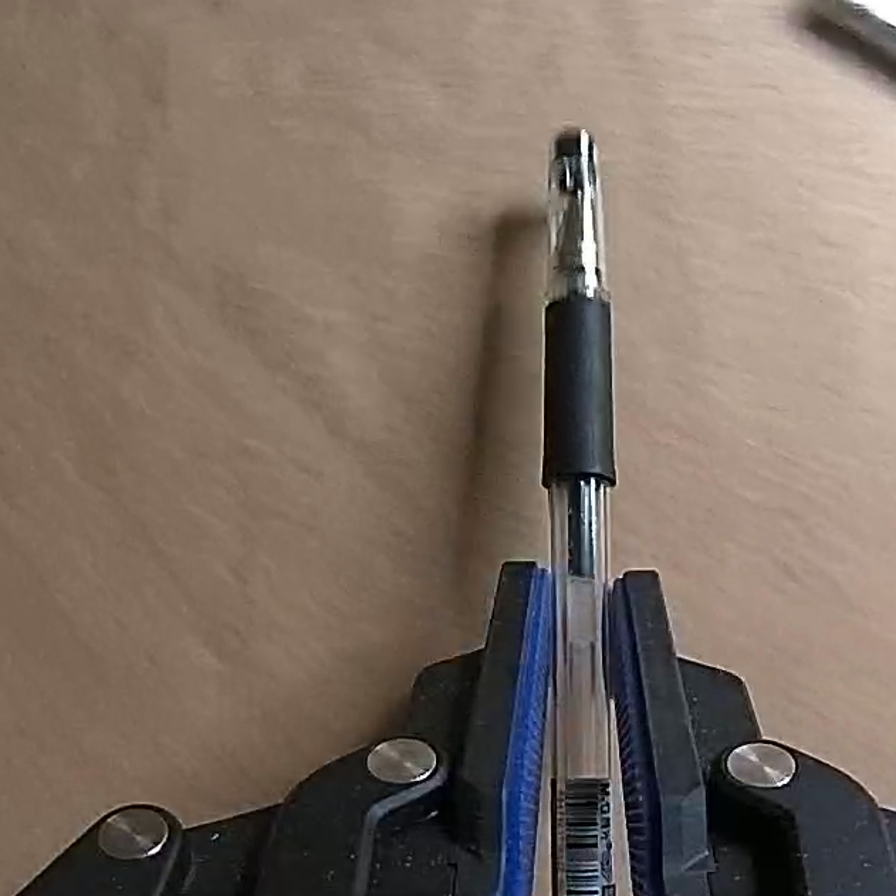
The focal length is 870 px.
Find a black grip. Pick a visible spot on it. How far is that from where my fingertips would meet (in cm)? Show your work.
Where the fingertips would meet: pixel (578, 587), depth ≈ 13.1 cm
Black grip: pixel (577, 324), depth ≈ 14.4 cm
Forward = object depth − fingertip depth = 14.4 − 13.1 = 1.3 cm
Right of the fingertips ≈ 0.0 cm
Down from the fingertips ≈ -4.1 cm
Total distance = √(forward² + right² + down²) = √(1.3² + 0.0² + (-4.1)²) = 4.3 cm
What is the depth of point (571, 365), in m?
0.14
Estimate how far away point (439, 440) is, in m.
0.16
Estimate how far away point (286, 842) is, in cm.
6.5
